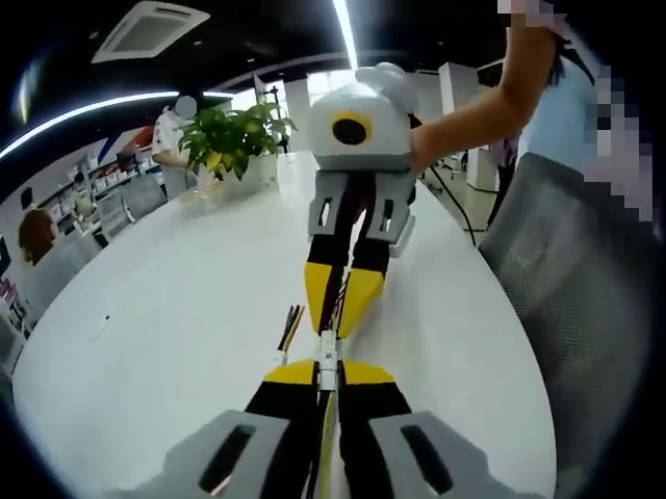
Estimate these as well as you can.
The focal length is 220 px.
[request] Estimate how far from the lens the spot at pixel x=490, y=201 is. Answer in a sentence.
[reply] I'd say 246.2 centimeters.
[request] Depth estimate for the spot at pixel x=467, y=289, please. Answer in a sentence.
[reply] That's 21.9 centimeters.
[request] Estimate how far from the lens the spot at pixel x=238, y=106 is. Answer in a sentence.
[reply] I'd estimate 457.5 centimeters.
